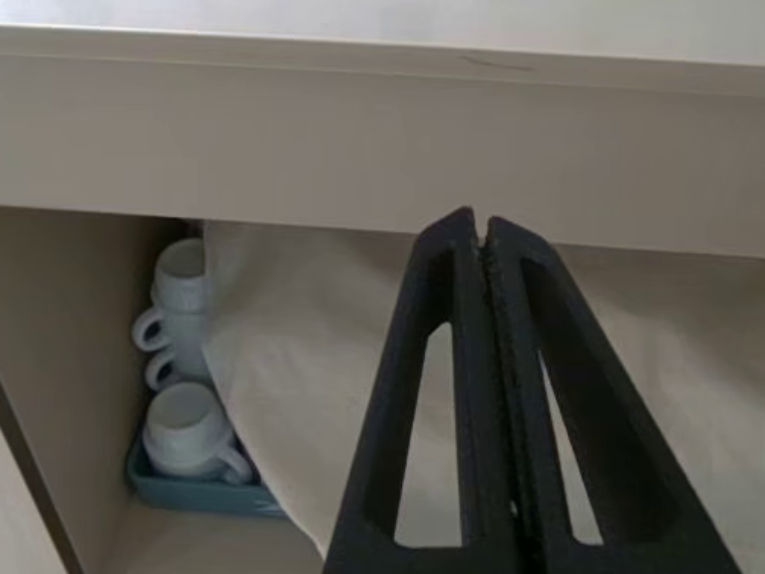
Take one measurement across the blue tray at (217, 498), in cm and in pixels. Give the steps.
True span ≈ 12.4 cm
Opposite edges: (126, 465), (269, 517)
Span in pixels = √((269 − 126)² + (517 − 465)²) = 152 px
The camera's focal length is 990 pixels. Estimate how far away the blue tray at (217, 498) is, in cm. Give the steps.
Depth = focal length × true span / span in pixels = 990 × 12.4 / 152 = 80.8 cm
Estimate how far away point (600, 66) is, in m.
0.398
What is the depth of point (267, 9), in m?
0.426
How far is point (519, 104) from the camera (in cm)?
41.4
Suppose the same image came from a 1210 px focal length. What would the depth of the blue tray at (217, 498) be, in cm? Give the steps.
Depth = focal length × true span / span in pixels = 1210 × 12.4 / 152 = 98.7 cm
